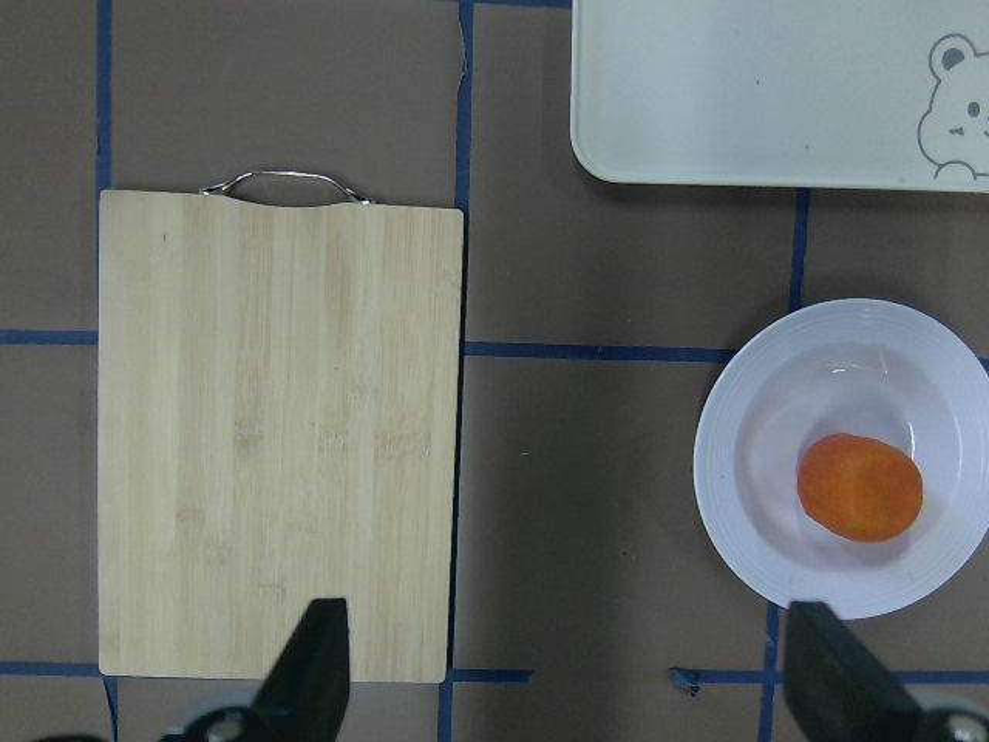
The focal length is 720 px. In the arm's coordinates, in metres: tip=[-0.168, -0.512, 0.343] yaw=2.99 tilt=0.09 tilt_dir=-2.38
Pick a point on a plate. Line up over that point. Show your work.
Plate: at (863, 367)
Where the gripper would land: (494, 432)
Error right in the picture ≈ 0.261 m
Error up in the picture ≈ 0.043 m
Picture right, in the arm's axes = (cos(yaw), sin(yaw)) = (cos(2.99), sin(2.99)) = (-0.989, 0.151)
Picture up, in the arm's axes = (-sin(yaw), cos(yaw)) = (-0.151, -0.989)
Move = error right * picture right + error up * picture up = 0.261 * (-0.989, 0.151) + 0.043 * (-0.151, -0.989) = (-0.265, -0.003) m
Target = tip + move = (-0.168, -0.512) + (-0.265, -0.003) = (-0.433, -0.515) m
Distance to move = sqrt((-0.265)^2 + (-0.003)^2) = 0.265 m
Lined up before moving (within 0.02 m)? 0.265 >= 0.02, so no
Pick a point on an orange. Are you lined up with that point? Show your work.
Orange: at (859, 486)
Where the gripper would land: (494, 432)
Error right in the picture ≈ 0.231 m
Error up in the picture ≈ -0.031 m
Picture right, in the arm's axes = (cos(yaw), sin(yaw)) = (cos(2.99), sin(2.99)) = (-0.989, 0.151)
Picture up, in the arm's axes = (-sin(yaw), cos(yaw)) = (-0.151, -0.989)
Move = error right * picture right + error up * picture up = 0.231 * (-0.989, 0.151) + (-0.031) * (-0.151, -0.989) = (-0.224, 0.066) m
Target = tip + move = (-0.168, -0.512) + (-0.224, 0.066) = (-0.392, -0.446) m
Distance to move = sqrt((-0.224)^2 + 0.066^2) = 0.234 m
Lined up (within 0.02 m)? 0.234 >= 0.02, so no
